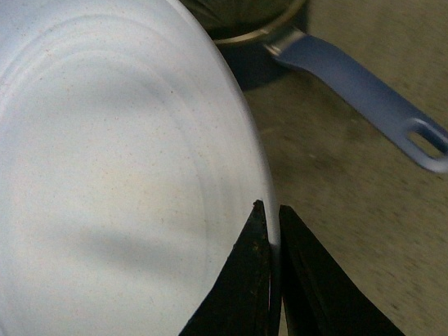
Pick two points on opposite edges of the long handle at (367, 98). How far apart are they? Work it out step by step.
Real span ≈ 2.8 cm
Edges: (358, 111), (380, 81)
Apparent span = √((380 - 358)² + (111 - 81)²) = 37 px
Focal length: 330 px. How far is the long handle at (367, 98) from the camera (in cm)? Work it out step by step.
Distance from the camera = focal length · real span / apparent span = 330 · 2.8 / 37 = 25.0 cm
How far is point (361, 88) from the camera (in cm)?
24.0
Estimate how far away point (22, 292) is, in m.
0.166
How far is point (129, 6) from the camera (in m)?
0.129
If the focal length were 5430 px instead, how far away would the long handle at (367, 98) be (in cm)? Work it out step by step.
Distance from the camera = focal length · real span / apparent span = 5430 · 2.8 / 37 = 410.9 cm
